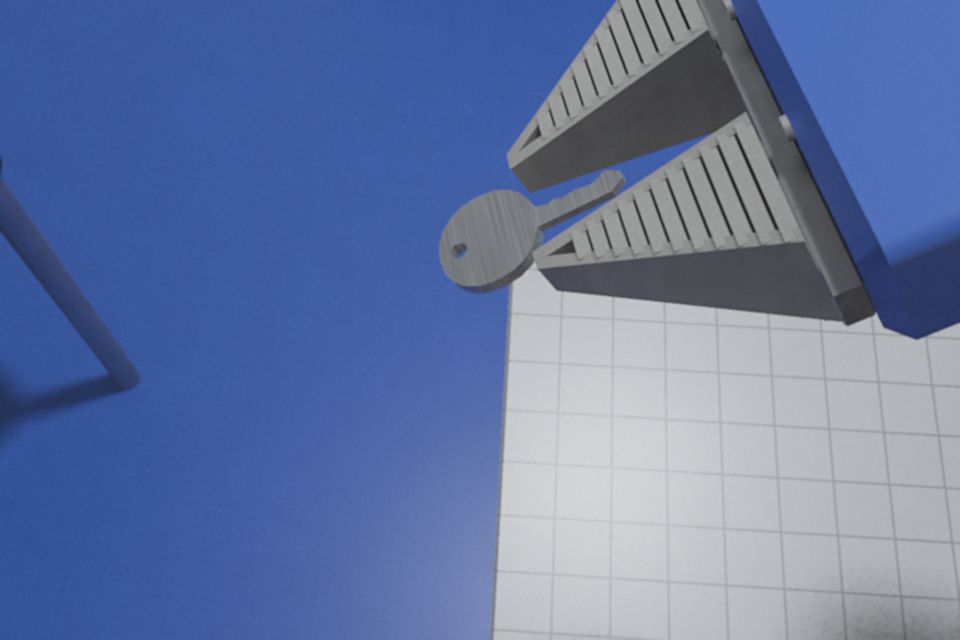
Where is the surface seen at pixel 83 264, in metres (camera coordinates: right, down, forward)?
(-0.498, -0.070, 1.375)

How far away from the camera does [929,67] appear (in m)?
0.185

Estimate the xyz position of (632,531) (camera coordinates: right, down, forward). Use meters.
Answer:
(0.073, 0.101, 0.526)

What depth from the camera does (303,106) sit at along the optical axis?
1483mm

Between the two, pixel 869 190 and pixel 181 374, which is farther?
pixel 181 374

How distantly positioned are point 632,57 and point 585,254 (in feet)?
0.144

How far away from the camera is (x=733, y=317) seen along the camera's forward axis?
576 millimetres

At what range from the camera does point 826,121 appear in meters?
0.190

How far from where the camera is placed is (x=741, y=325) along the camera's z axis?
57.4cm

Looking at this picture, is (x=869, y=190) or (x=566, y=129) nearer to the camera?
(x=869, y=190)

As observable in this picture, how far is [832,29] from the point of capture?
19.8 centimetres

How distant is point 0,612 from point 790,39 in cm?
120.0

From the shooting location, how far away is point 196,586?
120.1 centimetres

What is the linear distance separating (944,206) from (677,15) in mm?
73

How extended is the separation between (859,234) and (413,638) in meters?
1.067

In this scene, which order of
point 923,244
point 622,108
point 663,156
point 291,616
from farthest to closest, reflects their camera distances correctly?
point 663,156
point 291,616
point 622,108
point 923,244

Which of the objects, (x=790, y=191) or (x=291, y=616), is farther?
(x=291, y=616)

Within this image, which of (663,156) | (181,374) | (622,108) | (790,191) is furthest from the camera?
(663,156)

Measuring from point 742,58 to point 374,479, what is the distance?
1.076 metres

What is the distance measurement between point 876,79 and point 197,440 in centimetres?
116.9

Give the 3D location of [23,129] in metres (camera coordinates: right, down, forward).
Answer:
(-0.610, -0.255, 1.464)

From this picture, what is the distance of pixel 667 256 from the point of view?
201 mm

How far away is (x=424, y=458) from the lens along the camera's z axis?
4.152 ft
